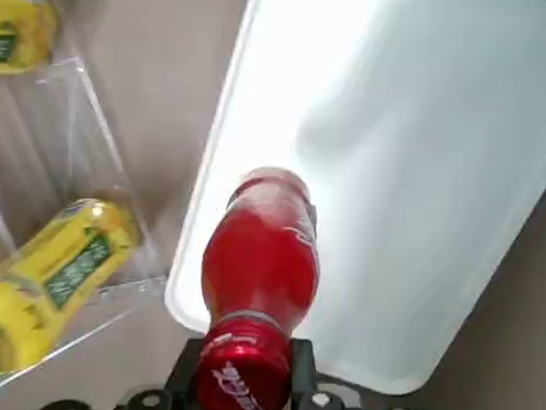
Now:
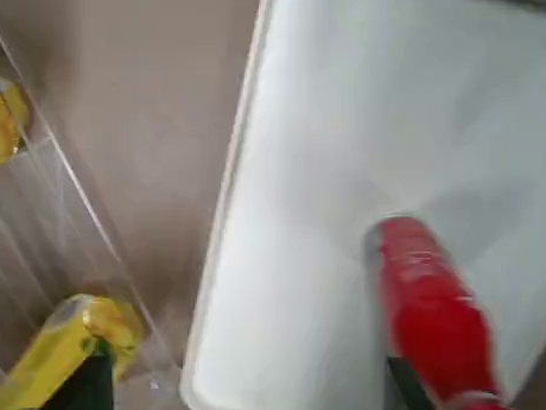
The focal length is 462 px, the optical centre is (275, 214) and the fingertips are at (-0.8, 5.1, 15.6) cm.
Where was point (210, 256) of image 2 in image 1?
[201, 178]
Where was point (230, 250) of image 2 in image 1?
[219, 174]
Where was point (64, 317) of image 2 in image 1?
[71, 213]
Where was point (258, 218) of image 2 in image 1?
[244, 147]
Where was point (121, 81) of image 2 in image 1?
[140, 11]
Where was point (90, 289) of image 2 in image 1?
[96, 195]
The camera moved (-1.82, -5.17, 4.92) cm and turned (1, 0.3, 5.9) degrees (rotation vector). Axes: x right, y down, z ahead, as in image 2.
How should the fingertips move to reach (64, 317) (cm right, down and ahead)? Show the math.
Same point in image 1: (71, 213)
Lens distortion: small
With the camera's turn undone = (71, 213) rotated by (-1, -0.3, -5.9) degrees = (69, 242)
Shift in y = 242 − 317 = -75 px
Pixels from centre = 242 − 214 = 28 px
Depth = (focal length × move down − pixels from centre × move ahead) ÷ shift = (462 × (-5.17) − 28 × 4.92) ÷ (-75) = (-2388.54 − 137.76) ÷ (-75) = -2526.3 ÷ (-75) = 33.7 cm
Right of the camera = (x − centre x) × depth ÷ focal length = (64 − 275) × 33.7 ÷ 462 = -15.4 cm
Down from the camera = (y − centre y) × depth ÷ focal length = (317 − 214) × 33.7 ÷ 462 = 7.5 cm
Offset = (right, down, depth) − fingertips = (-15.4, 7.5, 33.7) − (-0.8, 5.1, 15.6) = (-14.6, 2.4, 18.1) cm
Between the fingers? no
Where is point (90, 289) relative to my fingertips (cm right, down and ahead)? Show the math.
Same point in image 1: (96, 195)
Lens distortion: small
With the camera's turn undone = (96, 195) rotated by (-1, -0.3, -5.9) degrees = (93, 222)
Shift in y = 222 − 289 = -67 px
Pixels from centre = 222 − 214 = 8 px
Depth = (focal length × move down − pixels from centre × move ahead) ÷ shift = (462 × (-5.17) − 8 × 4.92) ÷ (-67) = (-2388.54 − 39.36) ÷ (-67) = -2427.9 ÷ (-67) = 36.2 cm
Right of the camera = (x − centre x) × depth ÷ focal length = (90 − 275) × 36.2 ÷ 462 = -14.5 cm
Down from the camera = (y − centre y) × depth ÷ focal length = (289 − 214) × 36.2 ÷ 462 = 5.9 cm
Offset = (right, down, depth) − fingertips = (-14.5, 5.9, 36.2) − (-0.8, 5.1, 15.6) = (-13.7, 0.8, 20.6) cm
Between the fingers? no
